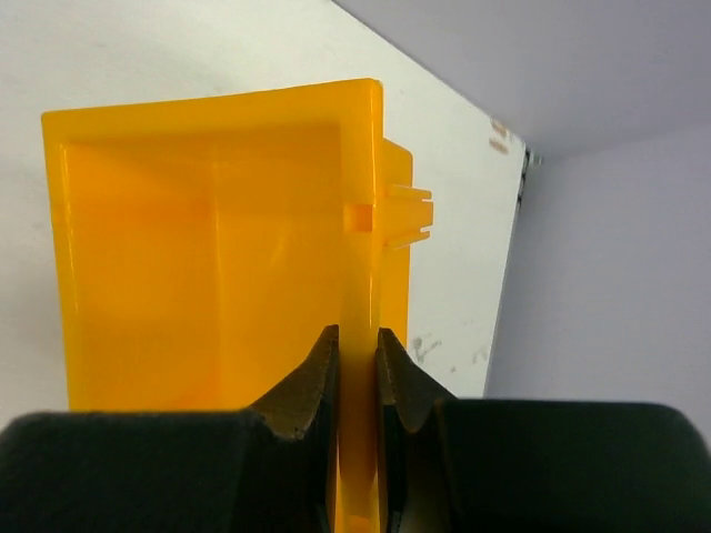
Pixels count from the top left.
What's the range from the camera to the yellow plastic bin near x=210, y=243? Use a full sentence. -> The estimated depth of the yellow plastic bin near x=210, y=243 from the camera is 200 mm.
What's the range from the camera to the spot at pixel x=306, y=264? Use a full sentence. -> The estimated depth of the spot at pixel x=306, y=264 from the camera is 193 mm.
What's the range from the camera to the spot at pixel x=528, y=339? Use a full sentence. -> The estimated depth of the spot at pixel x=528, y=339 from the camera is 480 mm.
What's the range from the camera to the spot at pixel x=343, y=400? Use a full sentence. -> The estimated depth of the spot at pixel x=343, y=400 from the camera is 119 mm.
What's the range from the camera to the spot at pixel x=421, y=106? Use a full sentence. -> The estimated depth of the spot at pixel x=421, y=106 from the camera is 392 mm.
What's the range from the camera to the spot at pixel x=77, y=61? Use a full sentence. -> The estimated depth of the spot at pixel x=77, y=61 from the camera is 250 mm.
